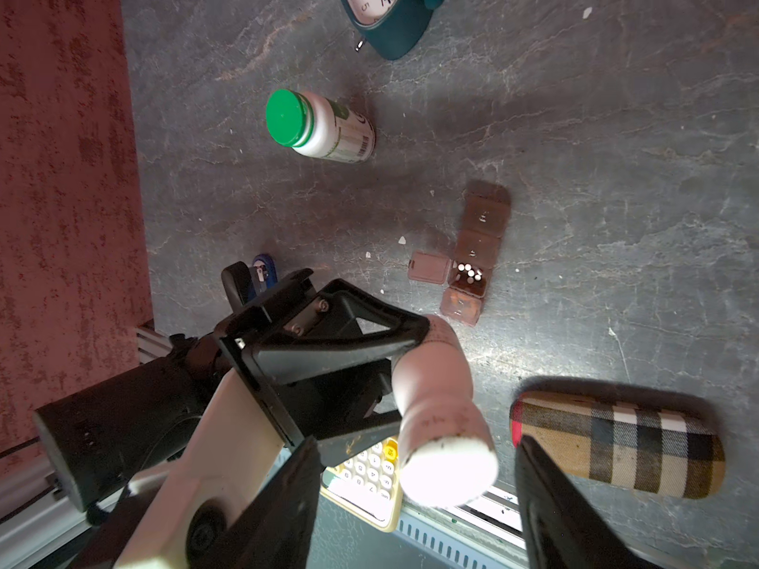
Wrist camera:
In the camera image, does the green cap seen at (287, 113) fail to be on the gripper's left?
No
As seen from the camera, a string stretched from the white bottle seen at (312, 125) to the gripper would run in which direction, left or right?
Right
